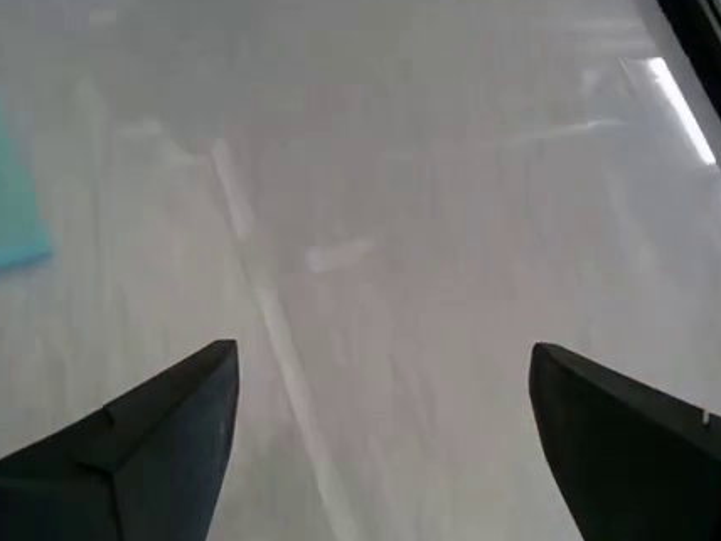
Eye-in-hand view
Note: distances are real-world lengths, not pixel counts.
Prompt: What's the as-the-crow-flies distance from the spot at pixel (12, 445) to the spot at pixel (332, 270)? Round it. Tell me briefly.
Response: I get 13 cm.

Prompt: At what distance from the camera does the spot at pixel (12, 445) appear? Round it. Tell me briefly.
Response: Maybe 17 cm.

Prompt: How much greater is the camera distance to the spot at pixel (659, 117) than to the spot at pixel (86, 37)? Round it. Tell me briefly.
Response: by 11 cm

